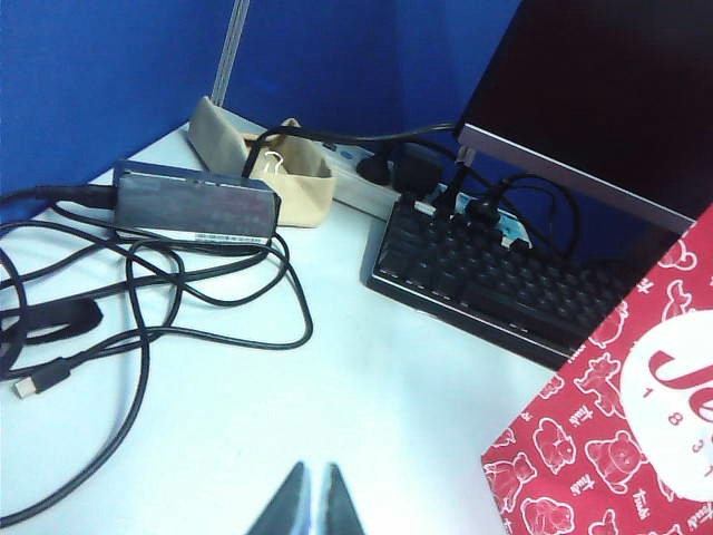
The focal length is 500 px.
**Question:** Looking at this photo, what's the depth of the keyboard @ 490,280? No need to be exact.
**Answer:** 18 inches

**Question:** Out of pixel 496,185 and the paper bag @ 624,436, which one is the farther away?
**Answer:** Pixel 496,185

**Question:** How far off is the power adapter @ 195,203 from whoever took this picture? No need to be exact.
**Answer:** 14 inches

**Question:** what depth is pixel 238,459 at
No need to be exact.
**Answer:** 10 inches

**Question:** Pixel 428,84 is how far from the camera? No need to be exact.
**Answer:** 23 inches

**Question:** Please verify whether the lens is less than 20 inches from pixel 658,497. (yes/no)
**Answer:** Yes

